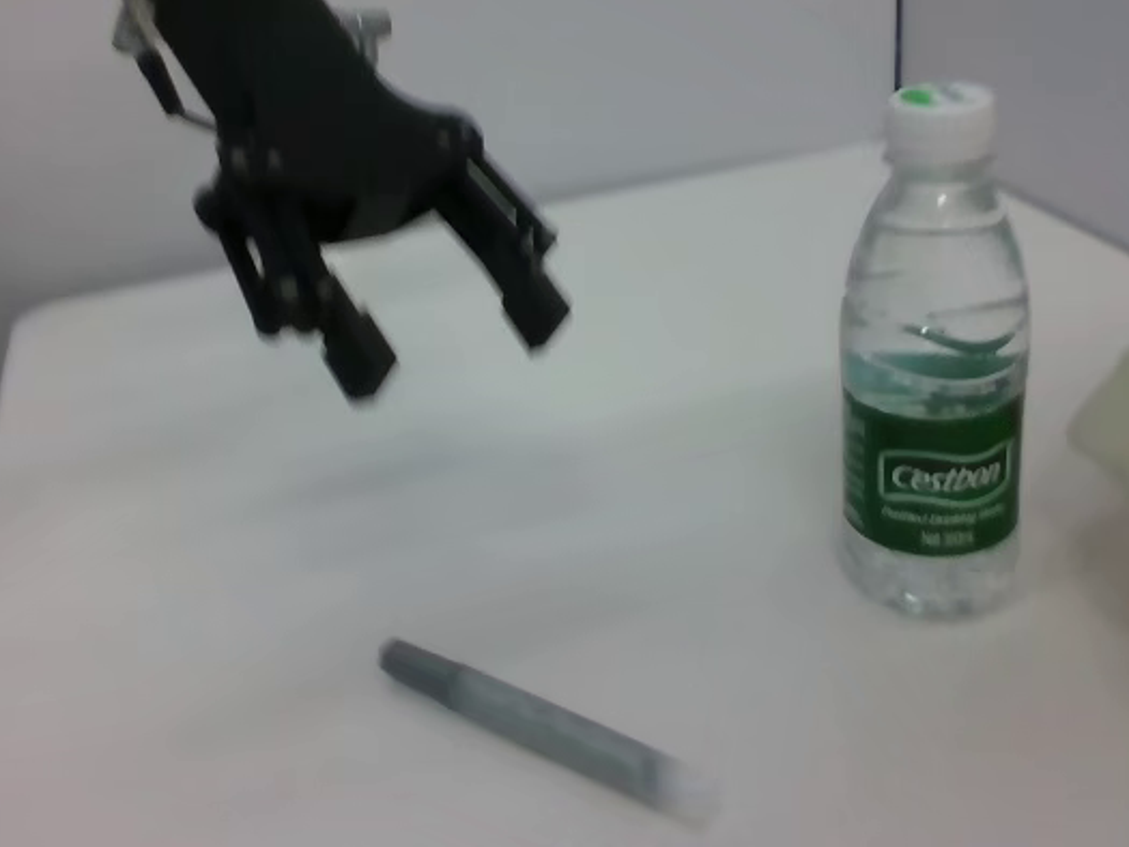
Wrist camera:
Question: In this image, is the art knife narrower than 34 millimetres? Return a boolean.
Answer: True

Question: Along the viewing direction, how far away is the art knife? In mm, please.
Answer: Approx. 416 millimetres.

